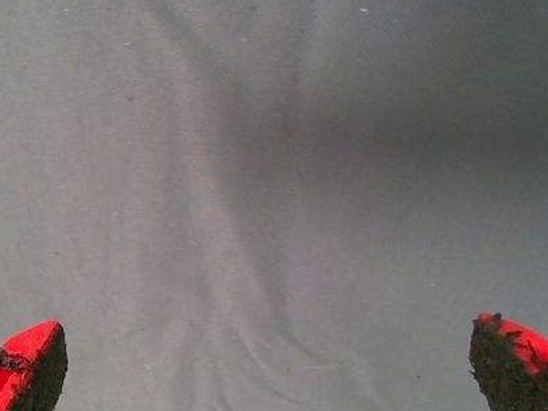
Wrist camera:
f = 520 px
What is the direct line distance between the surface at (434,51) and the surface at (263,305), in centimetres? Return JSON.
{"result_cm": 12.3}
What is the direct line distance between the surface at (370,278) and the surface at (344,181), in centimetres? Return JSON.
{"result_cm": 5.0}
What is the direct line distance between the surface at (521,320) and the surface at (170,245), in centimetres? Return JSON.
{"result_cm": 15.4}
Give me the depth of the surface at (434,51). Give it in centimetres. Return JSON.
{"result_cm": 15.9}
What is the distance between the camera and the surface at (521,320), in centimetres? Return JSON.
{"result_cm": 23.2}
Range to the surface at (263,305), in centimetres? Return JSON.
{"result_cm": 22.5}
